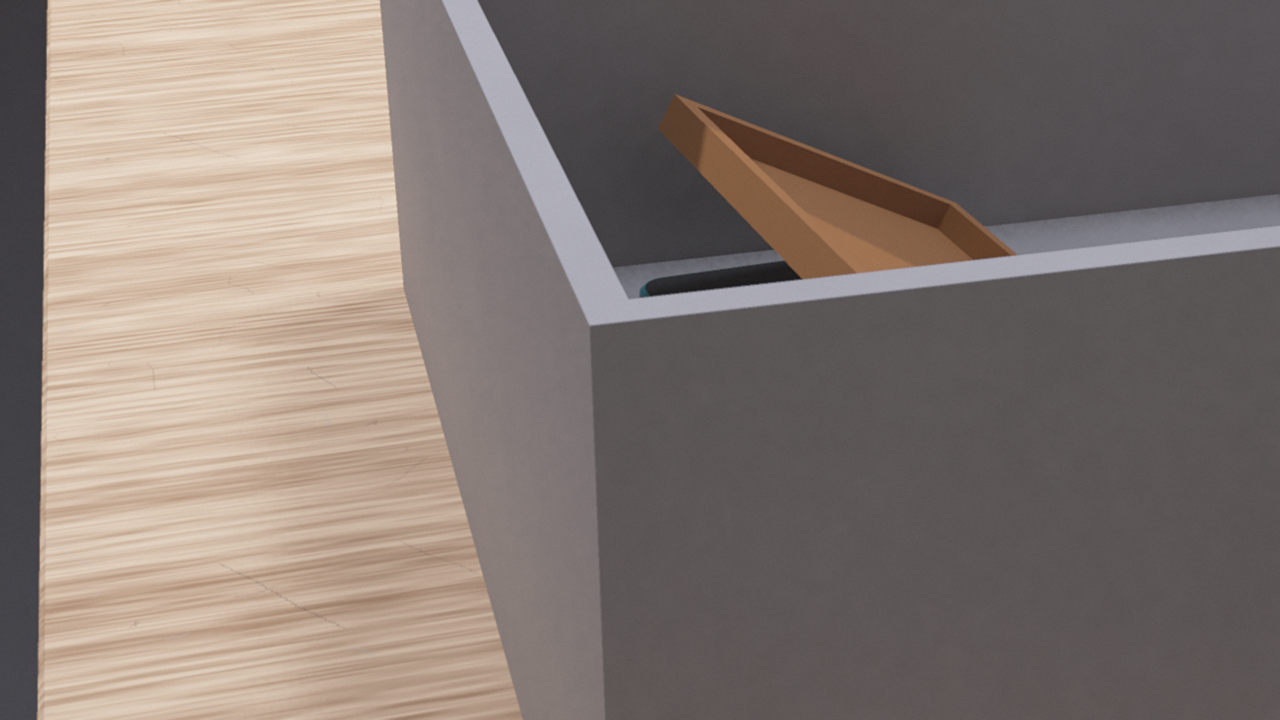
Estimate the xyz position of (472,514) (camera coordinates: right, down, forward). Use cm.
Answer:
(-4.9, 4.5, 61.1)

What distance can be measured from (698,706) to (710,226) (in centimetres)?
41.0

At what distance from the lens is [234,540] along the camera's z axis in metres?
0.62

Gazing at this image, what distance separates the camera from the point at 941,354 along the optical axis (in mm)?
373

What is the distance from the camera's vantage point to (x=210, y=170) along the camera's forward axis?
89.6 centimetres

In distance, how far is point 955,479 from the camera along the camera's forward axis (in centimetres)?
38.5

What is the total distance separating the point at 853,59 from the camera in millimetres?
771

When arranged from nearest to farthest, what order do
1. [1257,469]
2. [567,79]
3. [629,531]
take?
[629,531]
[1257,469]
[567,79]

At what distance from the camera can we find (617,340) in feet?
1.17

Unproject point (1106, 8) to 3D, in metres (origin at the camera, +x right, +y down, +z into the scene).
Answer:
(0.175, -0.132, 0.784)

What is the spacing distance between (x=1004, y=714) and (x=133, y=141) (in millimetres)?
622

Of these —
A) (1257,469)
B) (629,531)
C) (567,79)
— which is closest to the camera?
(629,531)

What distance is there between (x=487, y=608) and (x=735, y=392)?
0.774 feet

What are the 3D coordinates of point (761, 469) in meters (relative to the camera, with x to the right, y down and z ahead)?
(0.022, 0.020, 0.375)

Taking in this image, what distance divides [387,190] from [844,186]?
0.21 meters

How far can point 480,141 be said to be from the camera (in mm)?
481

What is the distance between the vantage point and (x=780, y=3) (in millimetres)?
755

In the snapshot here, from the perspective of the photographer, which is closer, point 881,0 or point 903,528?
point 903,528

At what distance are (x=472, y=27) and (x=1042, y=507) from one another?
0.644 feet

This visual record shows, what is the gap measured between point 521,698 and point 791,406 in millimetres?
192

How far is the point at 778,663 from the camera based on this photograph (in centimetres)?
39.5

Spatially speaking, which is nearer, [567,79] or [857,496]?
[857,496]
